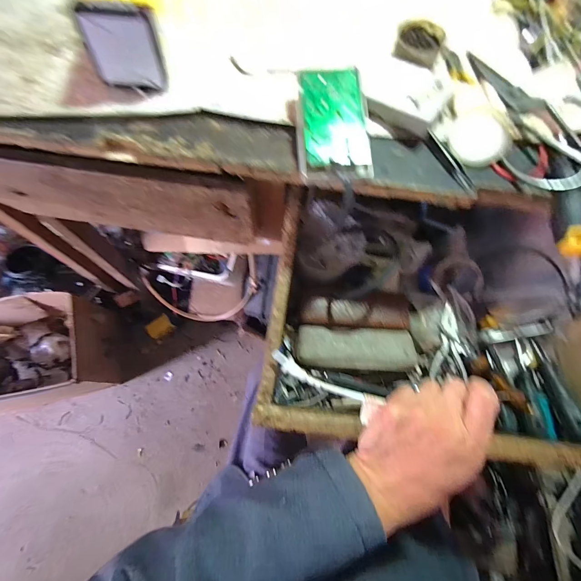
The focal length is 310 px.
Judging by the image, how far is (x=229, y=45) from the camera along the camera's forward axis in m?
0.33

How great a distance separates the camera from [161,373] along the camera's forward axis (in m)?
1.02

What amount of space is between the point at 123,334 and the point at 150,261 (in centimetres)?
28.9

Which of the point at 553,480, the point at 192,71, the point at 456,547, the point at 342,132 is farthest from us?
the point at 553,480

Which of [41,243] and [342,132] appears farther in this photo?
[41,243]

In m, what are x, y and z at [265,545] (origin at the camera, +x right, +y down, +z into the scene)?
(-0.019, 0.200, 0.242)

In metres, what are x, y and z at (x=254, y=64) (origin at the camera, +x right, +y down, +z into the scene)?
(-0.039, -0.245, 0.333)

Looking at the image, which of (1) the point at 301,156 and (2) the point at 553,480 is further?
(2) the point at 553,480

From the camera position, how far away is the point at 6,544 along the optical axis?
839 mm

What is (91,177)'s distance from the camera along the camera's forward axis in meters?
0.38

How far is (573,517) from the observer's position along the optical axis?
53.4cm

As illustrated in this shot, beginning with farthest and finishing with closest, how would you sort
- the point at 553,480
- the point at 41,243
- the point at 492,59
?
1. the point at 41,243
2. the point at 553,480
3. the point at 492,59

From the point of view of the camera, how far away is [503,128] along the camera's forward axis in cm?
30.4

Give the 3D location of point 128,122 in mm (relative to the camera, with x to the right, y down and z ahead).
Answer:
(-160, -166, 304)

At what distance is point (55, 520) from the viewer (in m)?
0.86

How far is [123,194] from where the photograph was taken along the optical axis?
399mm

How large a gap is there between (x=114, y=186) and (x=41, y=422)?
0.95 meters

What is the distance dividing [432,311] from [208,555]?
14.05 inches

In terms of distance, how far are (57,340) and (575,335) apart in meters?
1.16

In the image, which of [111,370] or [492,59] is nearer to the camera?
[492,59]

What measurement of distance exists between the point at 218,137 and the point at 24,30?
265 millimetres

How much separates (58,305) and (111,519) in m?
0.62

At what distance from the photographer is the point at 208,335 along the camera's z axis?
42.40 inches
